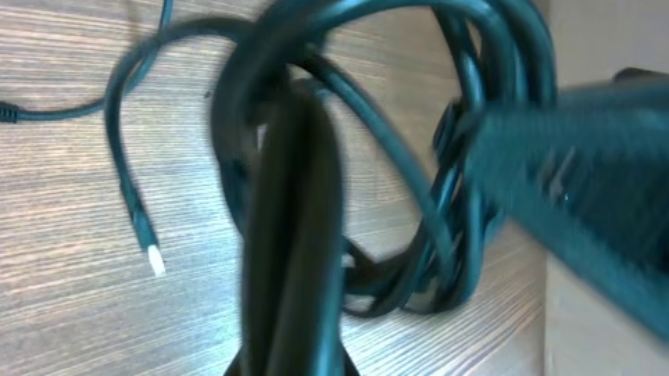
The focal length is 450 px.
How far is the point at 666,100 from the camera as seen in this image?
4.20 inches

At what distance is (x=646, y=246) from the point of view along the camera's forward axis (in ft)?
0.368

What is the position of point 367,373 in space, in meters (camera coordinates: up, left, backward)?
(-0.194, -0.033, -0.478)

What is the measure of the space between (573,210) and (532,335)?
785 mm

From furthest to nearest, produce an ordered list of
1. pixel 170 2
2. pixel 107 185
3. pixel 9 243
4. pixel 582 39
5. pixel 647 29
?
pixel 582 39
pixel 647 29
pixel 170 2
pixel 107 185
pixel 9 243

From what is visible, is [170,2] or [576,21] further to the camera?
[576,21]

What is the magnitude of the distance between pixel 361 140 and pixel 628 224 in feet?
1.125

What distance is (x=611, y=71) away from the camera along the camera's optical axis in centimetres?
73.3

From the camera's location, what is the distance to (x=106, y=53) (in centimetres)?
26.7

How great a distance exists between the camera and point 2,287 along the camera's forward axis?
235mm

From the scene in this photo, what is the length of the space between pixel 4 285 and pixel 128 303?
0.242 feet

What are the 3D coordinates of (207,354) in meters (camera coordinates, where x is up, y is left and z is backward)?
(-0.125, 0.096, -0.335)

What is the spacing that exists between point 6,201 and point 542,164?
26.1 cm

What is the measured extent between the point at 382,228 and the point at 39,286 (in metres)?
0.320

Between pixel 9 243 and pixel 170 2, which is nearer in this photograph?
pixel 9 243

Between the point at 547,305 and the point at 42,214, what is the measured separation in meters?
0.834

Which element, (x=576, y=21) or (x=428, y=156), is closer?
(x=428, y=156)

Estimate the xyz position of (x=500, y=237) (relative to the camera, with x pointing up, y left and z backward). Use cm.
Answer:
(-7.3, -24.3, -68.8)

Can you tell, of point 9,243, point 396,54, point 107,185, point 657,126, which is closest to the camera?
point 657,126

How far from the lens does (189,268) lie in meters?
0.319

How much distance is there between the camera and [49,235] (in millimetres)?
250

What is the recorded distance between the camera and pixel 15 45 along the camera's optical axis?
0.231 meters

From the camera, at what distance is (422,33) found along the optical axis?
511 millimetres
